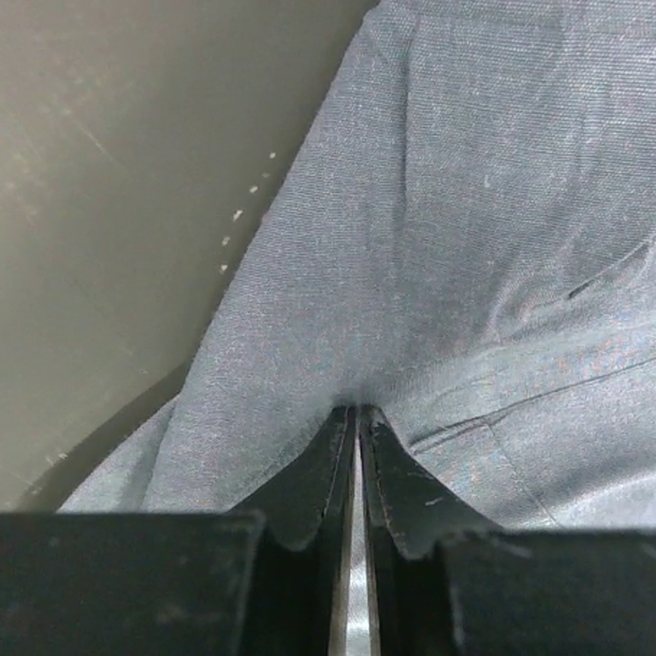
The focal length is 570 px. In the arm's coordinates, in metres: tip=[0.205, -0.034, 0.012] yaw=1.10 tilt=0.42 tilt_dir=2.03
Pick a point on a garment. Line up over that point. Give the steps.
Garment: pixel (516, 247)
Where the gripper would land: (355, 419)
Error right in the picture ≈ 0.033 m
Error up in the picture ≈ 0.049 m
Picture right, in the arm's axes = (cos(yaw), sin(yaw)) = (cos(1.10), sin(1.10)) = (0.454, 0.891)
Picture up, in the arm's axes = (-sin(yaw), cos(yaw)) = (-0.891, 0.454)
Move = error right × picture right + error up × picture up = 0.033 × (0.454, 0.891) + 0.049 × (-0.891, 0.454) = (-0.029, 0.052) m
New position = tip + move = (0.205, -0.034) + (-0.029, 0.052) = (0.176, 0.018) m
Length of the move = √((-0.029)² + 0.052²) = 0.060 m
Lined up before the move (within 0.02 m)? 0.060 ≥ 0.02, so no
